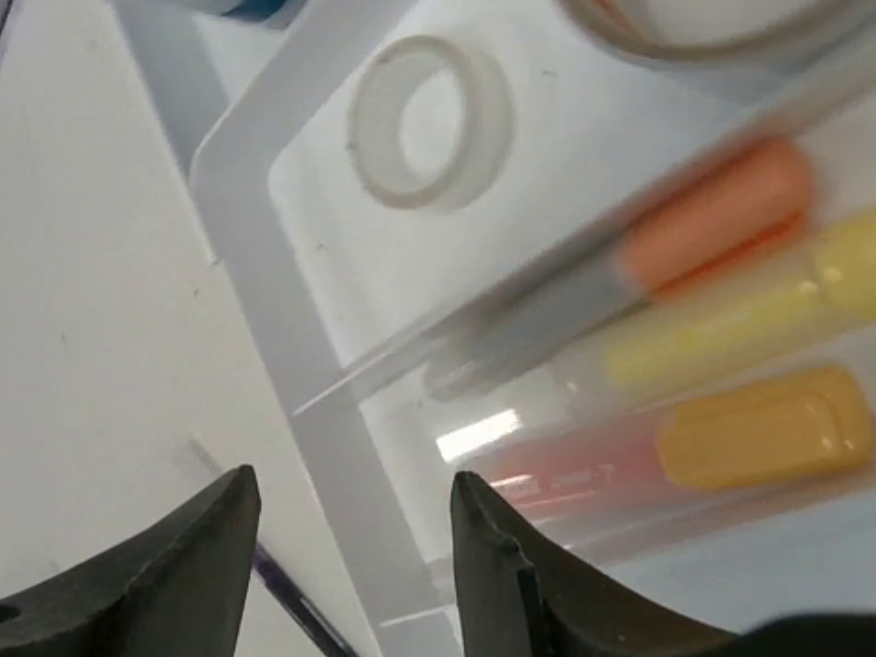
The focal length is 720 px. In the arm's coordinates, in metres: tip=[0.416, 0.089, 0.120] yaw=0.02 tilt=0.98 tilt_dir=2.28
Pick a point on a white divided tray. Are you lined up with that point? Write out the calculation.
White divided tray: at (245, 214)
Spot straight below the gripper: (570, 424)
Error right in the image: about -0.135 m
Error up in the image: about 0.065 m
Image right, in the arm's axes = (cos(yaw), sin(yaw)) = (cos(0.02), sin(0.02)) = (1.000, 0.020)
Image up, in the arm's axes = (-sin(yaw), cos(yaw)) = (-0.020, 1.000)
Move = error right * image right + error up * image up = -0.135 * (1.000, 0.020) + 0.065 * (-0.020, 1.000) = (-0.136, 0.062) m
Goal = tip + move = (0.416, 0.089) + (-0.136, 0.062) = (0.280, 0.151) m
Length of the move = sqrt((-0.136)^2 + 0.062^2) = 0.149 m
Lined up (within 0.02 m)? 0.149 >= 0.02, so no
